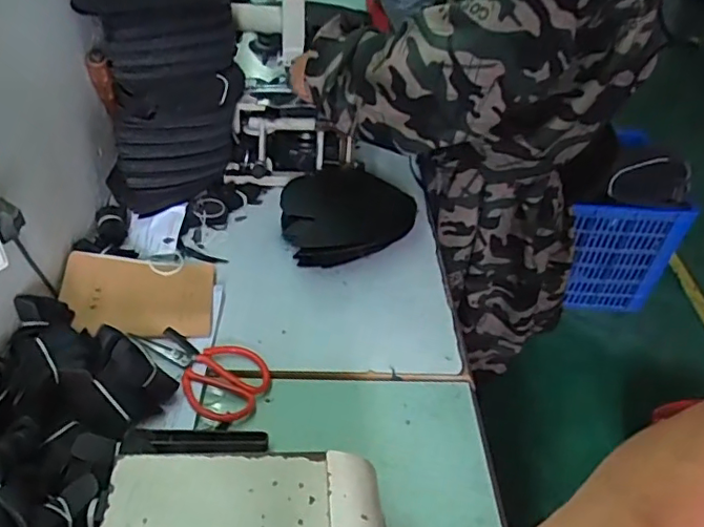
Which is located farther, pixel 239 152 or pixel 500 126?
pixel 239 152

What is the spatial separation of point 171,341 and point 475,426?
37.8cm

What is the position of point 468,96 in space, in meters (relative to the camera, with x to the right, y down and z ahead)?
(0.133, -0.196, 0.709)

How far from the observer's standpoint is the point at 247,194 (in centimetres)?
97.1

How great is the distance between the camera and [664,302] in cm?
177.7

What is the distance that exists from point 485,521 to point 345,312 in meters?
0.305

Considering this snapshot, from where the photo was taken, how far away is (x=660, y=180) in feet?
5.070

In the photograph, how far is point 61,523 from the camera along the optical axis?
0.464 m

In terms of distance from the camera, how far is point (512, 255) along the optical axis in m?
0.938

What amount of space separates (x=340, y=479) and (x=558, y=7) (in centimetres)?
51.7

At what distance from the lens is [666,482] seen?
283 mm

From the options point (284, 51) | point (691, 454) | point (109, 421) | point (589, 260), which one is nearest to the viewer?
point (691, 454)

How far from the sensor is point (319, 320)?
2.552ft

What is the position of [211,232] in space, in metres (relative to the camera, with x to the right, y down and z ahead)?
(-0.220, -0.048, 0.898)

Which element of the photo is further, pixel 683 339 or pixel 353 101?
pixel 683 339

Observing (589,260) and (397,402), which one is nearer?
(397,402)

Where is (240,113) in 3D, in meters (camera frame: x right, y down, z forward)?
(-0.183, -0.243, 0.944)

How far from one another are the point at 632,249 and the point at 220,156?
3.981 ft

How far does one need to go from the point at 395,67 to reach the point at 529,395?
1098mm

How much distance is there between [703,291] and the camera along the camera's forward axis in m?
1.833

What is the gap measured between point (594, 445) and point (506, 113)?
1.057 m

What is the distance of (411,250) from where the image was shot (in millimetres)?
876

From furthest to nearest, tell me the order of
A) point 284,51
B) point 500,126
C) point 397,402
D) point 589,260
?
point 589,260 → point 284,51 → point 500,126 → point 397,402
